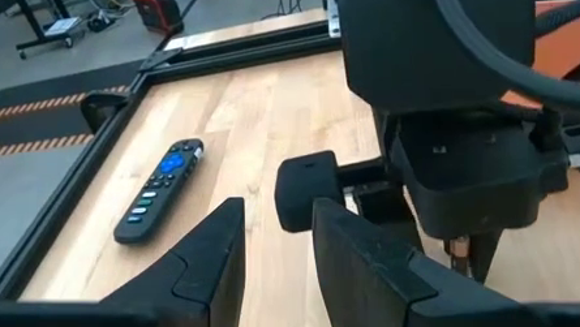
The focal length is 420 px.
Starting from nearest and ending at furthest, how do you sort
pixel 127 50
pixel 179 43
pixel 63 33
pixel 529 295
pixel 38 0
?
pixel 529 295
pixel 179 43
pixel 127 50
pixel 63 33
pixel 38 0

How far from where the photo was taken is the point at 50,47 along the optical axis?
12.367 ft

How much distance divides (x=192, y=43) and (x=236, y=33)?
7.7 centimetres

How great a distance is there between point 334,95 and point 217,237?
0.426m

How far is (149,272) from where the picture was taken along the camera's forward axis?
6.4 cm

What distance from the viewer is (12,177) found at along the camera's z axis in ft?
6.837

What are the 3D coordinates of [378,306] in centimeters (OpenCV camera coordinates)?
(1.4, 2.3, 7.0)

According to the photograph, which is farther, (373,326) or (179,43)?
(179,43)

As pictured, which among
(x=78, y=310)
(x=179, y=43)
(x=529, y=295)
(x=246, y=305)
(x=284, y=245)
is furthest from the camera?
(x=179, y=43)

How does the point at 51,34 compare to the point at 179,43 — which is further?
the point at 51,34

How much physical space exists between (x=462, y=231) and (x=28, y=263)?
370 mm

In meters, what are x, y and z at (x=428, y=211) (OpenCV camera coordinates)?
(0.052, 0.018, 0.167)

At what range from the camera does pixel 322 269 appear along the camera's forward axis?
9.9 cm

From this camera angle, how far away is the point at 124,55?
3127 millimetres

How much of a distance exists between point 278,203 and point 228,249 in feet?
0.552

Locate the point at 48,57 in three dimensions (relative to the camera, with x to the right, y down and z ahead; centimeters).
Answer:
(-216.5, -94.5, 354.1)

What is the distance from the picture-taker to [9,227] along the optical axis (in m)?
1.764

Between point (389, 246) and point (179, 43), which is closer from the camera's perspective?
point (389, 246)

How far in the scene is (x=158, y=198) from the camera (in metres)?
0.385

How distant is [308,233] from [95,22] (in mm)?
4068

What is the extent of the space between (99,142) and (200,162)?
0.146 meters

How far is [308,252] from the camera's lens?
328mm

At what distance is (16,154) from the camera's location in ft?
7.493
